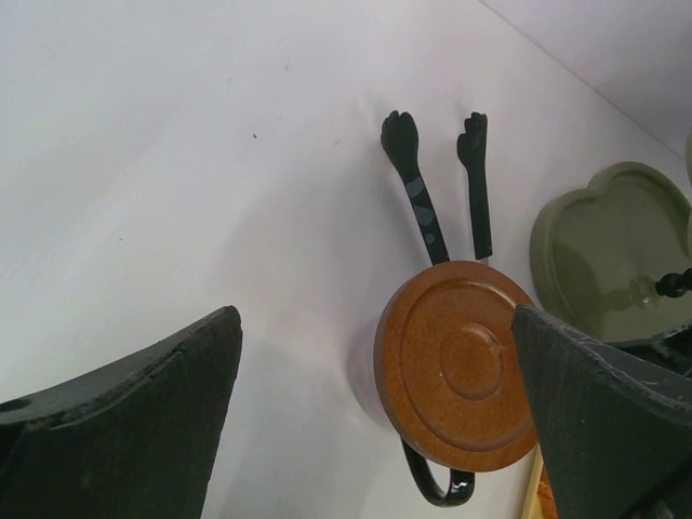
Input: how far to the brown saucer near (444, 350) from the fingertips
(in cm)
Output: 10.4 centimetres
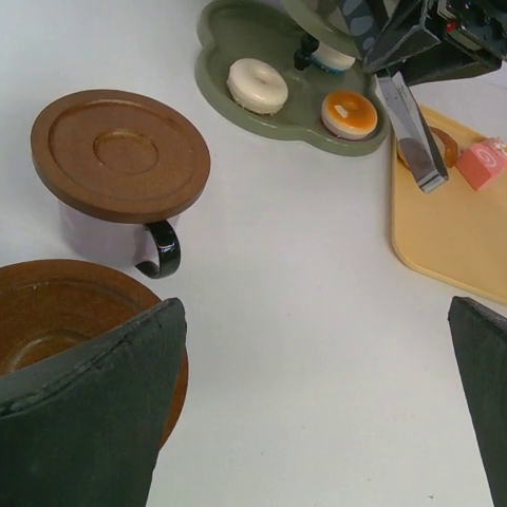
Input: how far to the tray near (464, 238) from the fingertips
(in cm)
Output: 44.6 centimetres
